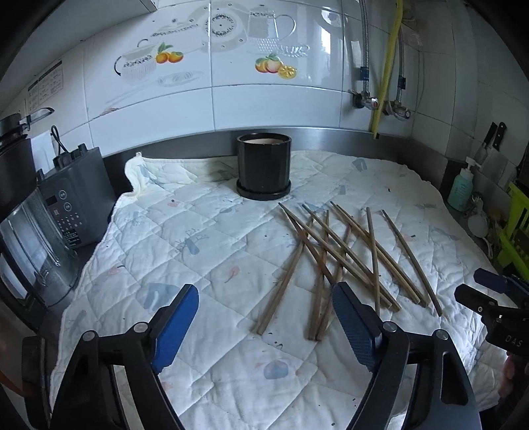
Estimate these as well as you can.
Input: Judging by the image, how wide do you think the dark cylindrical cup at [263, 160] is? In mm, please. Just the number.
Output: 97
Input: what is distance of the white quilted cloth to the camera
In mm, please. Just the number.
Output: 324
